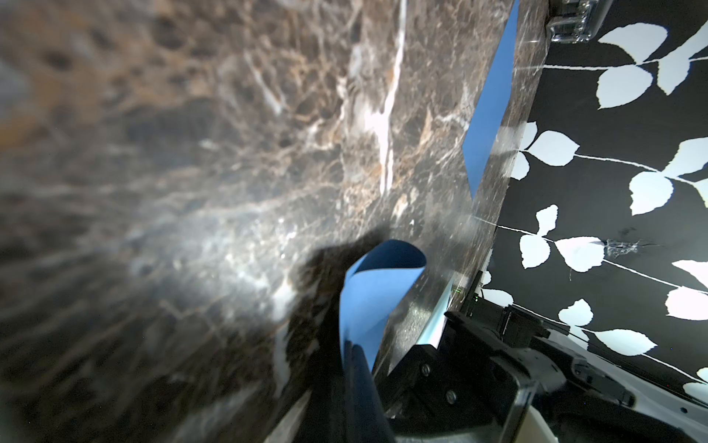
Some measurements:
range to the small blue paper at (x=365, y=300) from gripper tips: 2 cm
